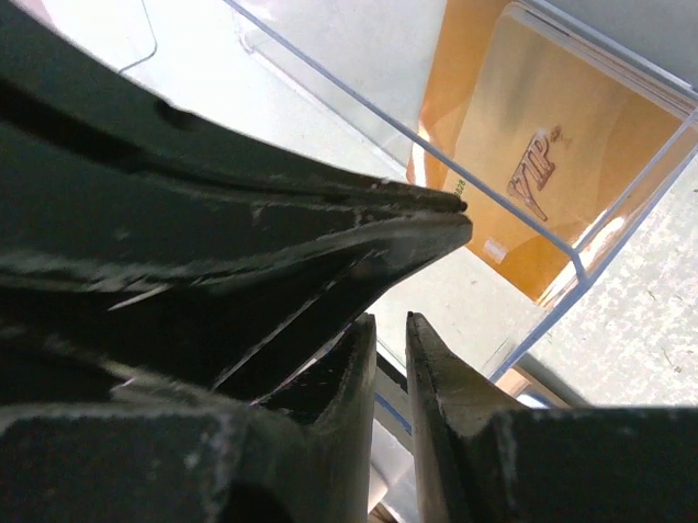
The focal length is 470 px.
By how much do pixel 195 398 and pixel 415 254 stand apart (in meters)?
0.06

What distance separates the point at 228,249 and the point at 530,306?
14.5 cm

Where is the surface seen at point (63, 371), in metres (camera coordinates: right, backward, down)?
(-0.041, -0.072, 0.016)

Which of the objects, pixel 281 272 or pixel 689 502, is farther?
pixel 281 272

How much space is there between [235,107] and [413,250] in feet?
0.71

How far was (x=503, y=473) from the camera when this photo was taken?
3.3 centimetres

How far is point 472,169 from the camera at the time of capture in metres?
0.15

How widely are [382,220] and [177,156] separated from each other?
4.5 centimetres

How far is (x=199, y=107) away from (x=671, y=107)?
0.31m

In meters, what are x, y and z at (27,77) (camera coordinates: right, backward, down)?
(-0.044, -0.068, -0.025)

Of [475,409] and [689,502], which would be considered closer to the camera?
[689,502]

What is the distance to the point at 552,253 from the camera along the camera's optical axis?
150mm

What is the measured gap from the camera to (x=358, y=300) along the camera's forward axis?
131 mm

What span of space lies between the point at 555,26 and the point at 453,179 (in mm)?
60

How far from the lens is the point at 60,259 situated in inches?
2.32

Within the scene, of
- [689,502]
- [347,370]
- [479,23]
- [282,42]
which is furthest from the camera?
[282,42]

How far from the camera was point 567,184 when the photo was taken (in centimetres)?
12.4

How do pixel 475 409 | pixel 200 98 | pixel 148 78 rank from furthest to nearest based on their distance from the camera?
1. pixel 148 78
2. pixel 200 98
3. pixel 475 409

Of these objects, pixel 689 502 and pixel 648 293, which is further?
pixel 648 293

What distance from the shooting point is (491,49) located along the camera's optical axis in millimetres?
125

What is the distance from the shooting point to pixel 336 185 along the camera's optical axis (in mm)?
106

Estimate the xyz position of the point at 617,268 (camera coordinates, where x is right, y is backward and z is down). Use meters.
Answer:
(0.087, -0.145, 0.002)

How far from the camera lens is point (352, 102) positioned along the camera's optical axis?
0.661ft
